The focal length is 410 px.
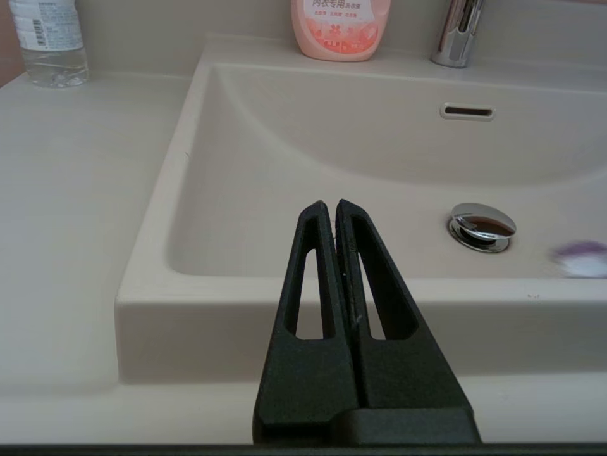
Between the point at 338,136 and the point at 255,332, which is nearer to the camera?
the point at 255,332

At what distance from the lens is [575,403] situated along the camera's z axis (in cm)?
21.3

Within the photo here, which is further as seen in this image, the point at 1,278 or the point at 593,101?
the point at 593,101

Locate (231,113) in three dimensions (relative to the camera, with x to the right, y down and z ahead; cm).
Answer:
(-7.8, -12.4, 45.0)

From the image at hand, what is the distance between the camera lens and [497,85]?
50.2 cm

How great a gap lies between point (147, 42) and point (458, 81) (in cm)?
39.7

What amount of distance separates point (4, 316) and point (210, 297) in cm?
14.8

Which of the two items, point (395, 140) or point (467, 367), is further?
point (395, 140)

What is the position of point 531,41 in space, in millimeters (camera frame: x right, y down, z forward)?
(325, -266, 597)

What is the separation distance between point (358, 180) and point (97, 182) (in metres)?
0.297

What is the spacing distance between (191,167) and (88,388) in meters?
0.139

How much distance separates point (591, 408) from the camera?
0.212 m

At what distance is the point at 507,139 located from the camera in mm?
526

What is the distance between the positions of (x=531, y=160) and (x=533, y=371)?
0.395m

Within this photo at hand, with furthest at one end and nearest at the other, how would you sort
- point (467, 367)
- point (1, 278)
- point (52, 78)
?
point (52, 78) > point (1, 278) > point (467, 367)

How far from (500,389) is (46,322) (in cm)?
25.3

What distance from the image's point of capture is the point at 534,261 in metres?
0.435

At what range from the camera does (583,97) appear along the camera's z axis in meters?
0.518

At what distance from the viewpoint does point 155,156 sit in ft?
1.260

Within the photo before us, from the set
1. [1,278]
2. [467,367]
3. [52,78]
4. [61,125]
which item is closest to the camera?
[467,367]

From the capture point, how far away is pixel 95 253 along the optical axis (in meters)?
0.280

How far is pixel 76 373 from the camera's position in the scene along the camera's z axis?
0.210 m

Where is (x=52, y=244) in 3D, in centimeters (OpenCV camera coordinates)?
(-17.5, 1.1, 28.4)
